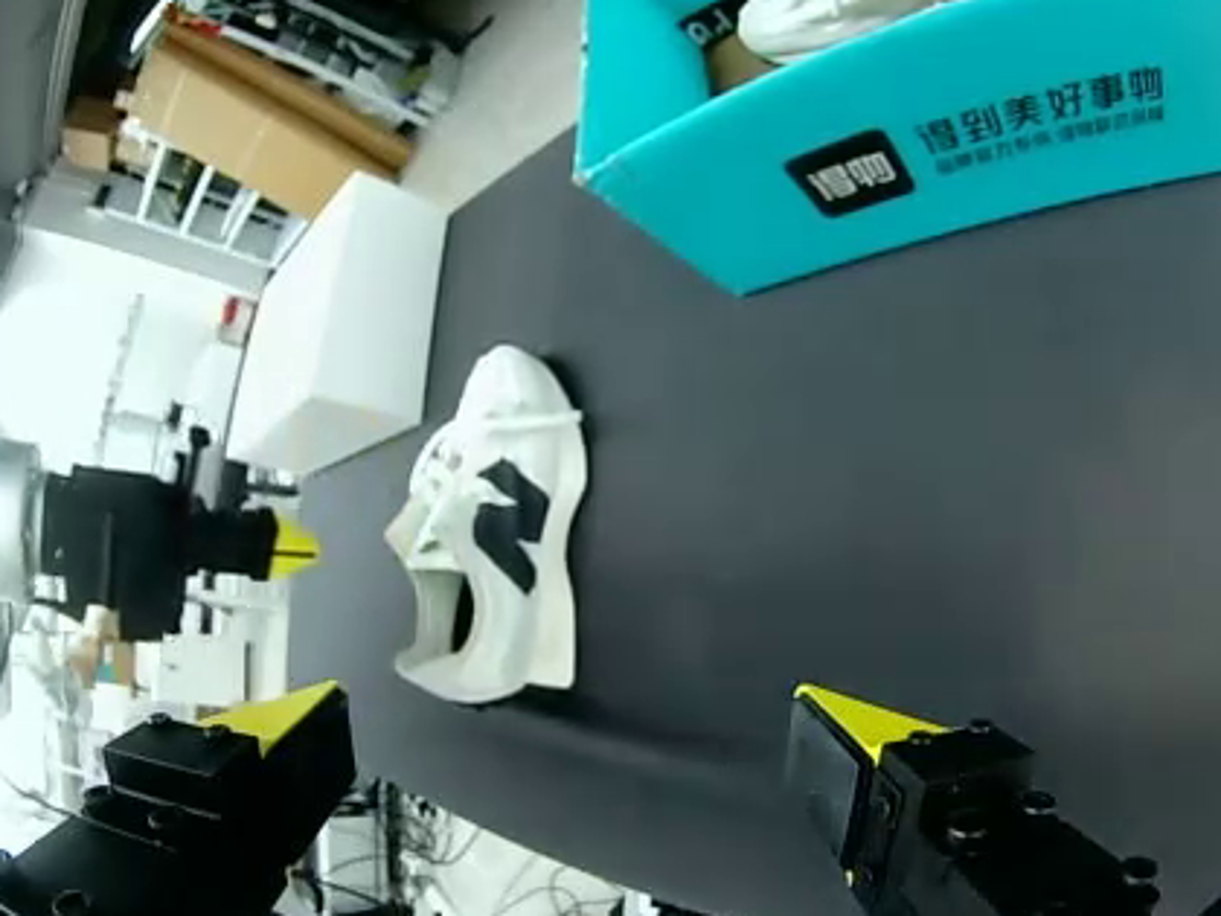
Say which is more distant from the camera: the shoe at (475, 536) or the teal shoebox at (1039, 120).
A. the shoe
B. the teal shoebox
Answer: A. the shoe
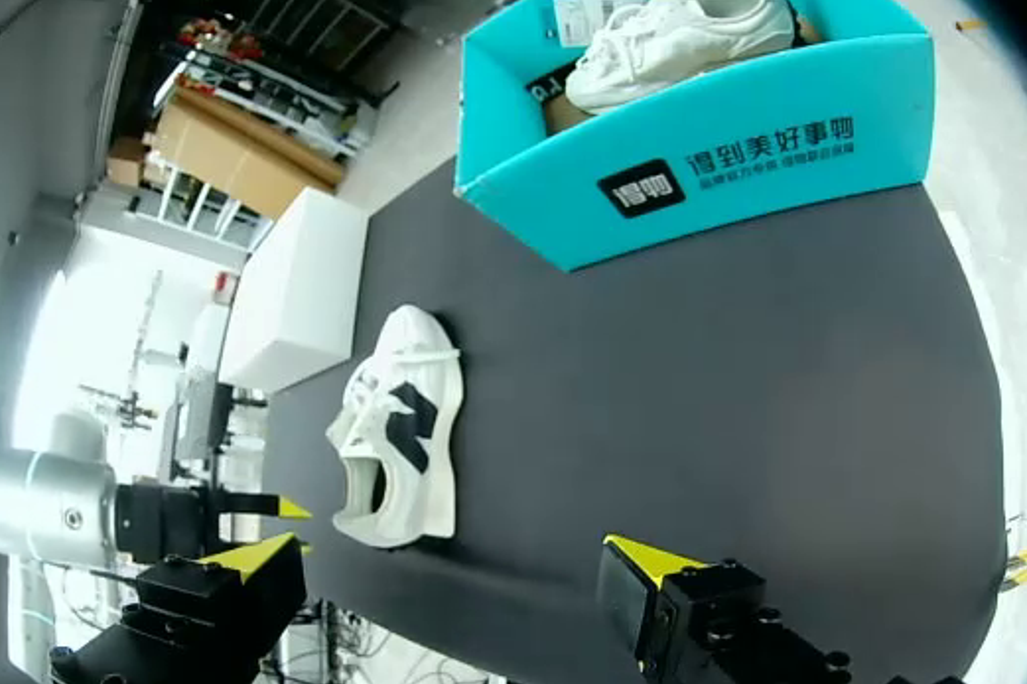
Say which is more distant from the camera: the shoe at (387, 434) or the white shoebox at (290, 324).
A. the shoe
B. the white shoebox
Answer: B. the white shoebox
